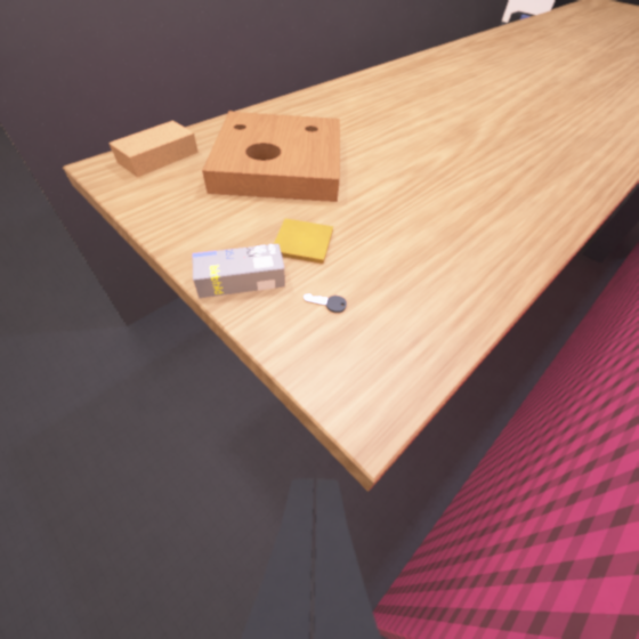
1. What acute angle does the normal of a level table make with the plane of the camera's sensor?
52°.
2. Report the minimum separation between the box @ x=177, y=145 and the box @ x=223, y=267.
21.2 cm.
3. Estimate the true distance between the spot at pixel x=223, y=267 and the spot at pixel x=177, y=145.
26.9 cm.
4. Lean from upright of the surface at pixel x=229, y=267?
90°.
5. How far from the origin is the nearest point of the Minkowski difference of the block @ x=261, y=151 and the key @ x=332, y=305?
16.8 cm.
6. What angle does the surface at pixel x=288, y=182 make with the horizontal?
89°.
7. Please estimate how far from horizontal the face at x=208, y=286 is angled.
90°.
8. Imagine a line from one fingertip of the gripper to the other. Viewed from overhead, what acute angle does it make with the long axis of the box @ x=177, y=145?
49°.
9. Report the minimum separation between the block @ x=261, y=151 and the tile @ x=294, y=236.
5.1 cm.
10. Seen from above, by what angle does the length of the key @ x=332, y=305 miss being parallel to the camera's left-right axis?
23°.
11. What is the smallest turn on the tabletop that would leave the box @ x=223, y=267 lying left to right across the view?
13°.
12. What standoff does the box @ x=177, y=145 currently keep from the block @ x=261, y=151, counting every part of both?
3.7 cm.
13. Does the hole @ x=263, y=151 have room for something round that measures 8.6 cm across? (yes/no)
No.
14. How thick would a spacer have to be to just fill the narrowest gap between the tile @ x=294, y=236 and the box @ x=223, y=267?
1.0 cm.
